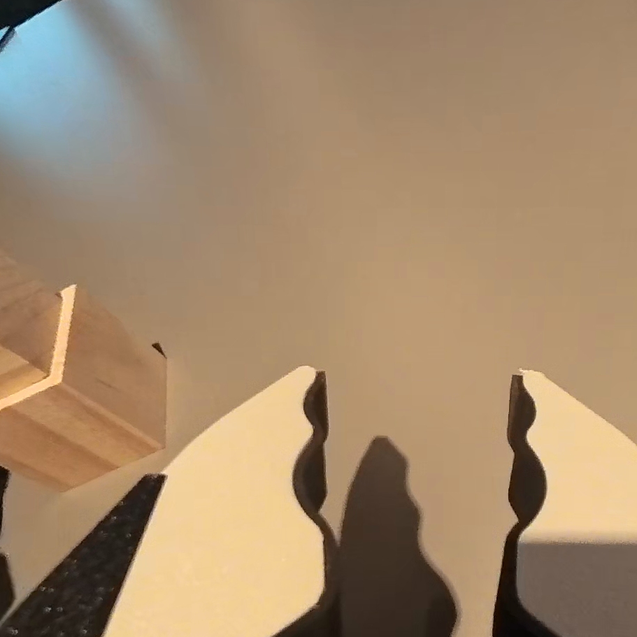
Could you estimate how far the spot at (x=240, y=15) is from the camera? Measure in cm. About 49.7 cm
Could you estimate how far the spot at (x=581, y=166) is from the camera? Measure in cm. About 22.8 cm
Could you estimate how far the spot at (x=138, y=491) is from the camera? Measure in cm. About 9.0 cm
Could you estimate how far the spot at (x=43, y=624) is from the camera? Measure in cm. About 6.9 cm
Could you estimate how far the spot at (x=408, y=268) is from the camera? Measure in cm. About 23.8 cm
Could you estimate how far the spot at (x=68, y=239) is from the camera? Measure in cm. About 38.9 cm
